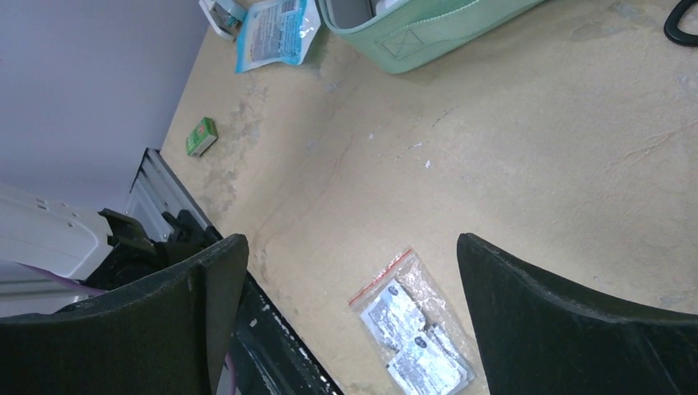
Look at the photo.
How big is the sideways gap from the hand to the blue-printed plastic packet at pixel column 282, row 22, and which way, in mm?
88 to the left
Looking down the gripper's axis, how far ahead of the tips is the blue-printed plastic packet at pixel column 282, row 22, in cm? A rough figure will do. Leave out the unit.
37
